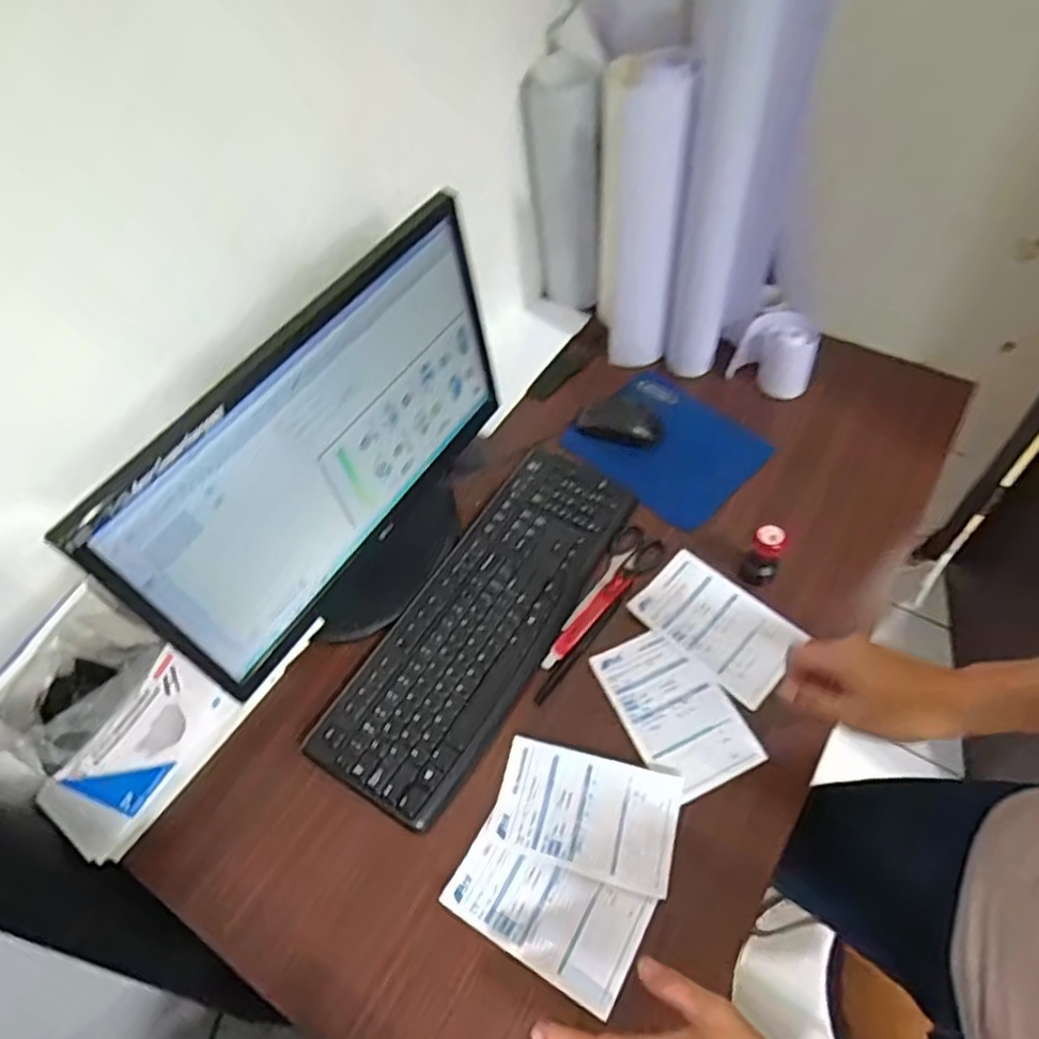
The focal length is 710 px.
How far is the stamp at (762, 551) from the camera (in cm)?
74.6
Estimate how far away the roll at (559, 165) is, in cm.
92.5
